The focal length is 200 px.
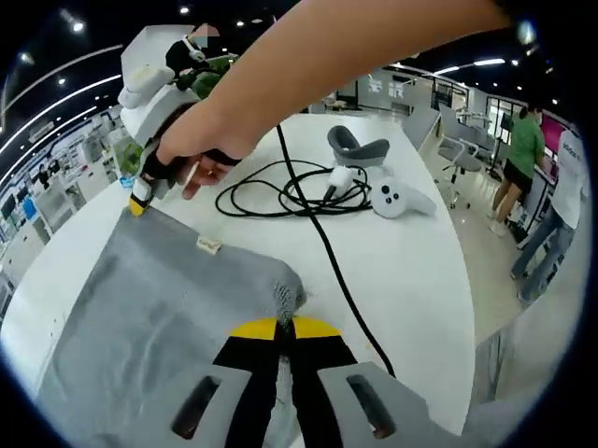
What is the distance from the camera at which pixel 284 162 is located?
1.676 ft

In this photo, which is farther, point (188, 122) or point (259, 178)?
point (259, 178)

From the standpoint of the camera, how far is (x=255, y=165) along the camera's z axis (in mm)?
514

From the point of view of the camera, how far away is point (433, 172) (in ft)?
7.255

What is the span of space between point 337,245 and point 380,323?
126mm

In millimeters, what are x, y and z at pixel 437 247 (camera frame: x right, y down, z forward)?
(229, 32, 253)

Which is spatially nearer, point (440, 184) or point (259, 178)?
point (259, 178)

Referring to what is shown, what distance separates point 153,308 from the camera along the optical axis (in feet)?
0.592

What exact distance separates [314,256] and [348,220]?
9.6 centimetres

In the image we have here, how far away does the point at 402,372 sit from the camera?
0.432 ft

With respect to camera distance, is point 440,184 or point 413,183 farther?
point 440,184

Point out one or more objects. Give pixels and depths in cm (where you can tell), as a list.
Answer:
- small tag [207,245]
- white controller [397,198]: 29.9 cm
- grey towel [159,308]: 18.2 cm
- white table [402,271]: 22.9 cm
- coiled black cable [299,191]

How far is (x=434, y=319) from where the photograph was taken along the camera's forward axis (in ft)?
0.552

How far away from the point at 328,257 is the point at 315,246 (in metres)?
0.025

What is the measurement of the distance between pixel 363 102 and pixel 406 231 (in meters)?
6.854

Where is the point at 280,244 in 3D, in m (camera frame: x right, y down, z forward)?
(-0.018, 0.024, 0.282)

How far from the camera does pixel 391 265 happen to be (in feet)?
0.782

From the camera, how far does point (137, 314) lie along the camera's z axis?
0.171m
